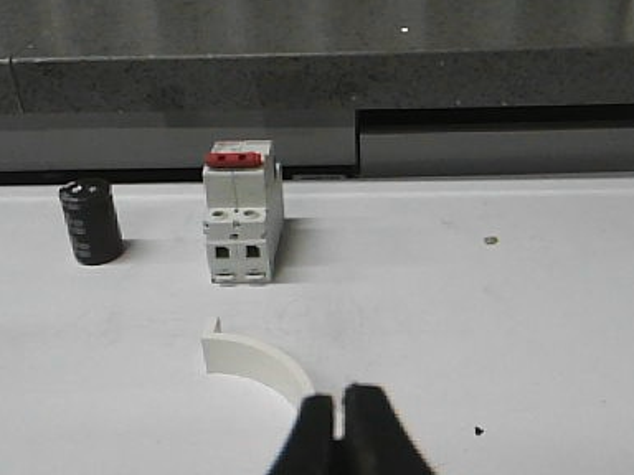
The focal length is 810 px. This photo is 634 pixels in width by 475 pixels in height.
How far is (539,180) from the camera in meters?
0.563

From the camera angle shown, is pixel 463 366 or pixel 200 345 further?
pixel 200 345

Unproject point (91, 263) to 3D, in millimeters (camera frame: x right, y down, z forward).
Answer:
(-137, 16, 500)

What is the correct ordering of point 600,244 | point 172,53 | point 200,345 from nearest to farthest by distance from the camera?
point 200,345
point 600,244
point 172,53

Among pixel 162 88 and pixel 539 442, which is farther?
pixel 162 88

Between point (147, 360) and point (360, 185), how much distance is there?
21.9 centimetres

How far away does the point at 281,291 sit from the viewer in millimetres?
464

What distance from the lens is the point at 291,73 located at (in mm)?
528

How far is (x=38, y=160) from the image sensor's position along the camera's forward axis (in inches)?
23.50

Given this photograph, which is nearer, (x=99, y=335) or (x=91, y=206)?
(x=99, y=335)

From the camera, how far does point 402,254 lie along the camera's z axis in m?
0.489

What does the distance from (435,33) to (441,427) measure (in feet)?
0.944

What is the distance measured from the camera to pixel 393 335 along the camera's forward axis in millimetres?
421

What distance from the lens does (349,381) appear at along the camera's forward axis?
393mm

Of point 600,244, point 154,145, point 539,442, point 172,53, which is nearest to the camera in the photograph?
point 539,442

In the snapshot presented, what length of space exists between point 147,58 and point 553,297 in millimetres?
296

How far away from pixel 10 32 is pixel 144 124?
12.9 centimetres

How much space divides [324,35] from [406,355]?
9.90 inches

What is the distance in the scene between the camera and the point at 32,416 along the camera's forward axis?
0.387m

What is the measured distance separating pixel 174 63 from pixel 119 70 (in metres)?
0.037

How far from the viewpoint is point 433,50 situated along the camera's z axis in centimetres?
51.5

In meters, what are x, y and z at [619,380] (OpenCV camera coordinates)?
(0.142, 0.067, 0.380)

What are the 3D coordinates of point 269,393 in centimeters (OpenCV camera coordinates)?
(-2.2, 7.5, 39.0)
